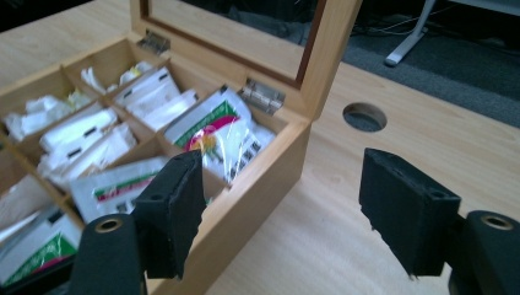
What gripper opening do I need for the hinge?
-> 0.02 m
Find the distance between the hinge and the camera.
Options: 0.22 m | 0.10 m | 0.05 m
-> 0.22 m
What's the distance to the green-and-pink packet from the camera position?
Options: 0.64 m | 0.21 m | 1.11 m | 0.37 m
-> 0.21 m
